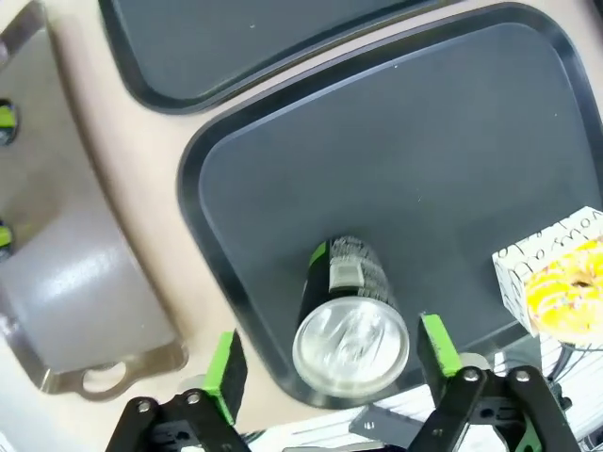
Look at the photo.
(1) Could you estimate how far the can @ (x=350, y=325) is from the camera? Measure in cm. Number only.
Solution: 14.2
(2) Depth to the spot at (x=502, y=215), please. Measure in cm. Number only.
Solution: 23.1
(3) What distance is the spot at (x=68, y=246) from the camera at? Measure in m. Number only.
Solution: 0.276
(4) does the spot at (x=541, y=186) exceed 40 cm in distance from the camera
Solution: no
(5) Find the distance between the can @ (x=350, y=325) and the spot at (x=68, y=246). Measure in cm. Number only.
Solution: 28.1
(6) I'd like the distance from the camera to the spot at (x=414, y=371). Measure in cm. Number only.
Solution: 27.0
